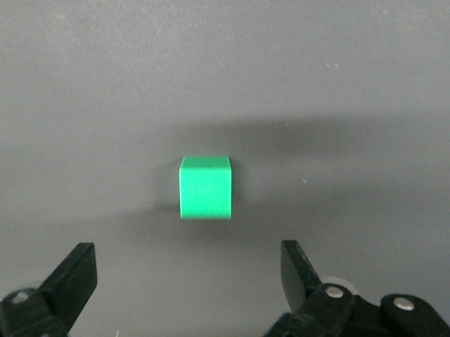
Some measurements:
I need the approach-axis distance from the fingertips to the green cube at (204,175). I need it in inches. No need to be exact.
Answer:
2
